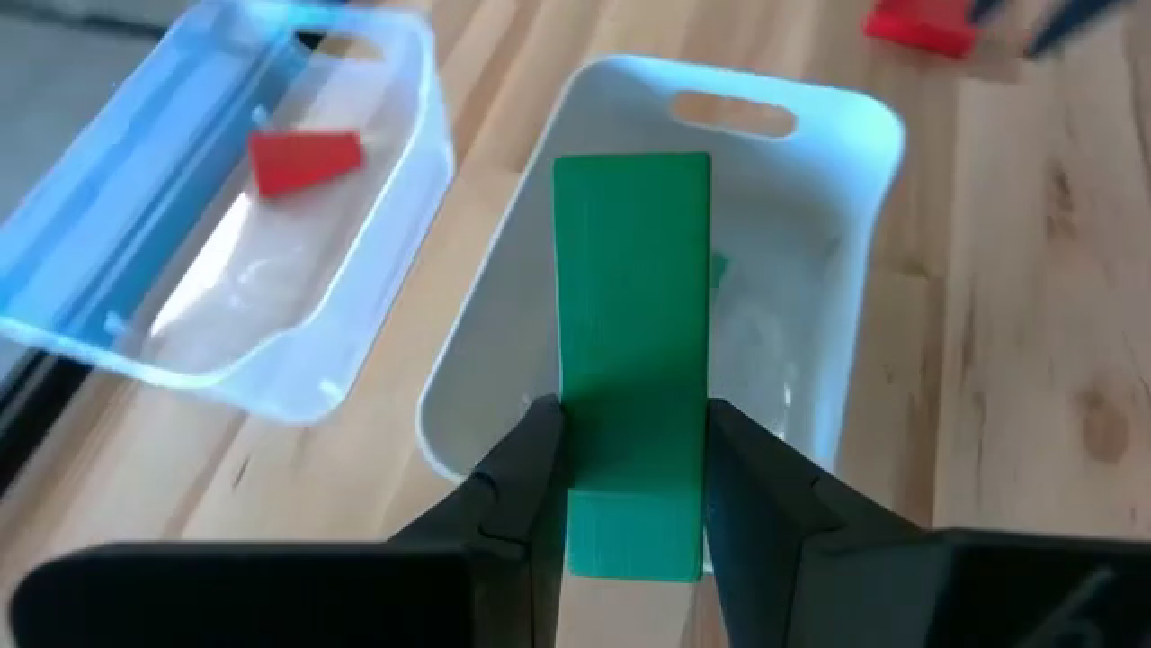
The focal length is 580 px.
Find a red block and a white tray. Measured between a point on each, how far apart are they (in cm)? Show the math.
Red block: at (297, 159), depth ≈ 33.5 cm
White tray: at (801, 182), depth ≈ 28.2 cm
Offset across the image ≈ 27.2 cm
Depth offset = 33.5 - 28.2 = 5.3 cm
Total distance = √(offset across the image² + depth offset²) = √(27.2² + 5.3²) = 27.7 cm
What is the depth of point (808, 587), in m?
0.06
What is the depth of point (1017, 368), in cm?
26.5
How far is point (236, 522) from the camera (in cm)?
26.0
